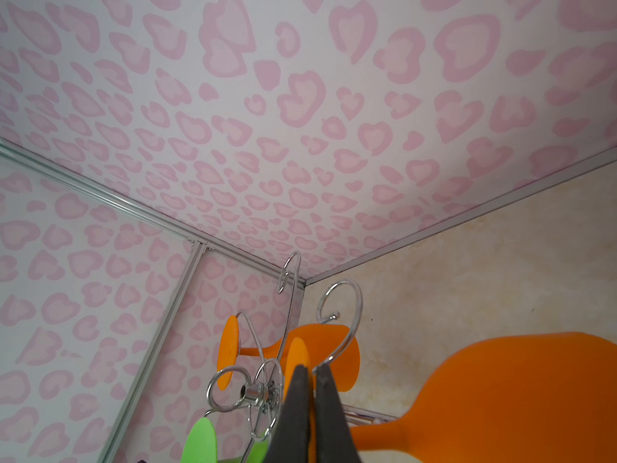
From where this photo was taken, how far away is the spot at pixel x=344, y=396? 58 centimeters
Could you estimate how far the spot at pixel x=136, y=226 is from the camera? 79 centimeters
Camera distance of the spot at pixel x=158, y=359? 72 centimeters
